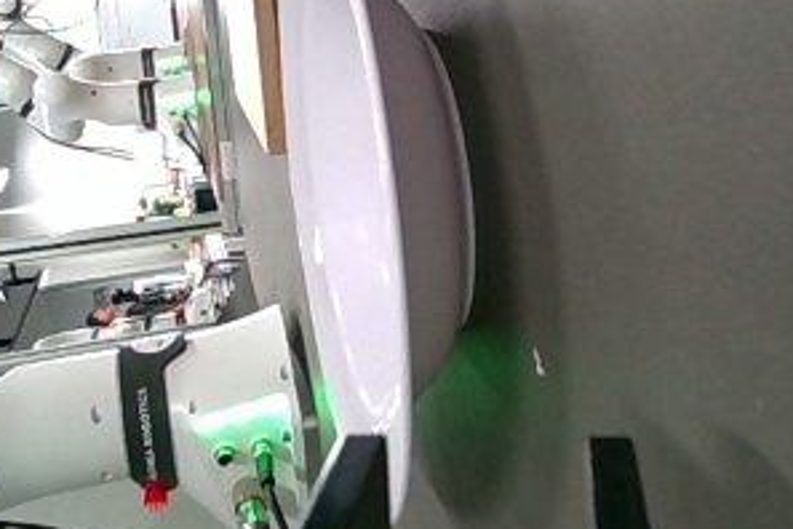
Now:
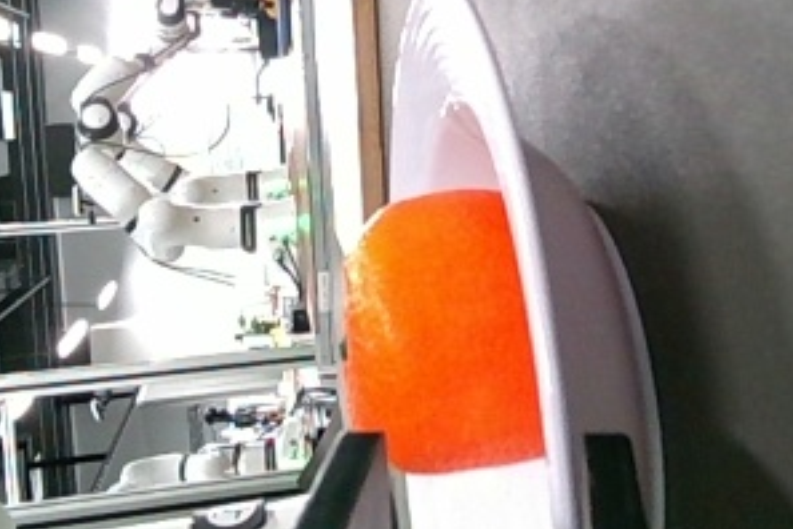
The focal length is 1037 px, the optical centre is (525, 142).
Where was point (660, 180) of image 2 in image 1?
[465, 3]
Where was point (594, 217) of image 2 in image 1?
[423, 33]
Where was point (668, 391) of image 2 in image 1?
[474, 148]
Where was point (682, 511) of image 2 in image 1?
[484, 228]
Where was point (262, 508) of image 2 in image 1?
[182, 337]
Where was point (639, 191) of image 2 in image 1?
[453, 13]
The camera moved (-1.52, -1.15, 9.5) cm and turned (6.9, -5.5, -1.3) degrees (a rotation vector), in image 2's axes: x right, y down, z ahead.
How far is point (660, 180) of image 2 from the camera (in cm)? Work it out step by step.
Same point in image 1: (465, 3)
Lens distortion: small
With the camera's turn undone = (465, 3) rotated by (-6.9, 5.5, 1.3) degrees = (567, 129)
Disparity in x = 567 - 660 = -93 px
Pixels from centre = 567 - 525 = 42 px
Depth = (focal length * move right - pixels from centre * move ahead) / disparity = (1037 * (-1.52) - 42 * 9.5) / (-93) = (-1576.24 - 399) / (-93) = -1975.24 / (-93) = 21.2 cm
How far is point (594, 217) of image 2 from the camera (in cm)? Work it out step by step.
Same point in image 1: (423, 33)
Lens distortion: small
With the camera's turn undone = (423, 33) rotated by (-6.9, 5.5, 1.3) degrees = (524, 157)
Disparity in x = 524 - 594 = -70 px
Pixels from centre = 524 - 525 = -1 px
Depth = (focal length * move right - pixels from centre * move ahead) / disparity = (1037 * (-1.52) - (-1) * 9.5) / (-70) = (-1576.24 - (-9.5)) / (-70) = -1566.74 / (-70) = 22.4 cm
